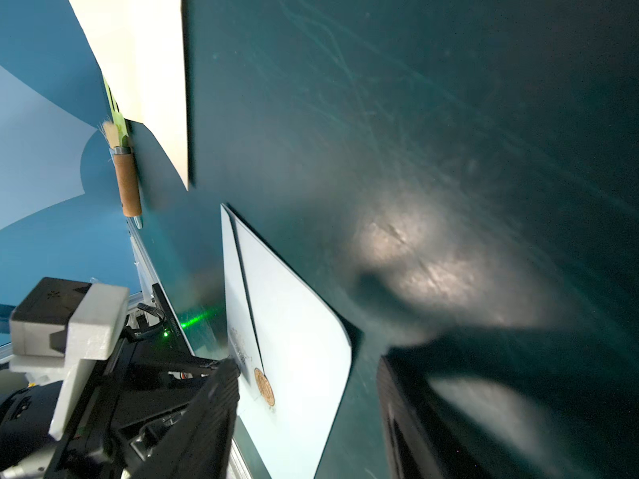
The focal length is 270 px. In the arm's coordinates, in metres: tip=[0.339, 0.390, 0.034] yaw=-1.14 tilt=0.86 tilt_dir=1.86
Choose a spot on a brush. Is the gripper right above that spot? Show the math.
Brush: at (122, 155)
Going straight down, the gripper lands at: (343, 347)
Error right in the picture ≈ -0.364 m
Error up in the picture ≈ 0.036 m
Picture right, in the arm's axes = (cos(yaw), sin(yaw)) = (cos(-1.14), sin(-1.14)) = (0.418, -0.909)
Picture up, in the arm's axes = (-sin(yaw), cos(yaw)) = (0.909, 0.418)
Move = error right × picture right + error up × picture up = -0.364 × (0.418, -0.909) + 0.036 × (0.909, 0.418) = (-0.119, 0.346) m
Goal = tip + move = (0.339, 0.390) + (-0.119, 0.346) = (0.220, 0.736) m
Length of the move = √((-0.119)² + 0.346²) = 0.366 m
Lined up (within 0.02 m)? 0.366 ≥ 0.02, so no
